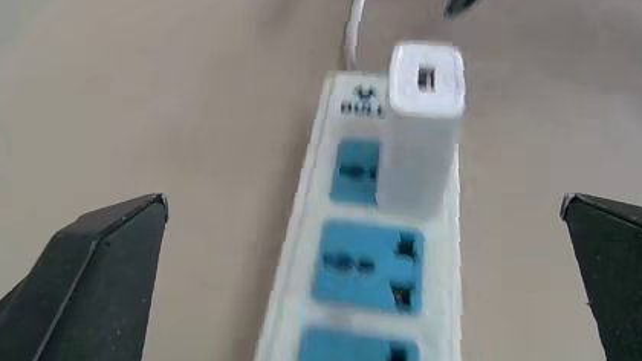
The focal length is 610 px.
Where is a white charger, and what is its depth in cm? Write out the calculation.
Position in the image: (425, 77)
Edge pixels: (413, 214), (431, 44)
Apparent size = √((431 - 413)² + (214 - 44)²) = 171 px
Physical size ≈ 5.8 cm
Distance from the camera = focal length · physical size / apparent size = 610 · 5.8 / 171 = 20.7 cm
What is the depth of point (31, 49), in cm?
33.8
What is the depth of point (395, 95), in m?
0.18
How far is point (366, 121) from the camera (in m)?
0.24
